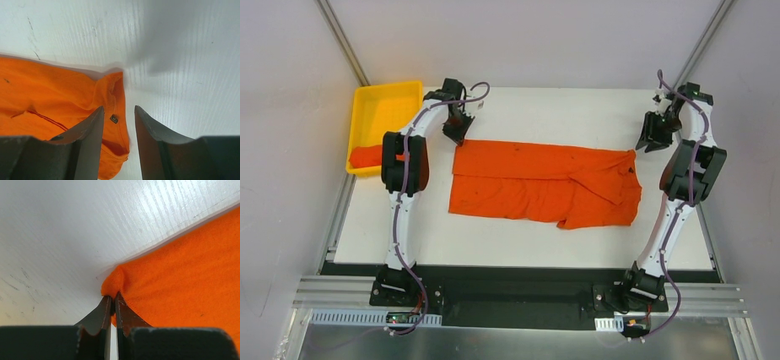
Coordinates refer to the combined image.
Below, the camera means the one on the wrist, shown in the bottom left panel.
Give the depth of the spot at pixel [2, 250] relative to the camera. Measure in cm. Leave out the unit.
12.4
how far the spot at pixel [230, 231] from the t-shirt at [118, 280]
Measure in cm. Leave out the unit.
8.9
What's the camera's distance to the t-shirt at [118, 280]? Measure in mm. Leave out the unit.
135
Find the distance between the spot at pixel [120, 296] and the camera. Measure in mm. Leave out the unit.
129
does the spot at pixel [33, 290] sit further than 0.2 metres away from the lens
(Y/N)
N.
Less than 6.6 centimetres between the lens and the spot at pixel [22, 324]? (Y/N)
N.
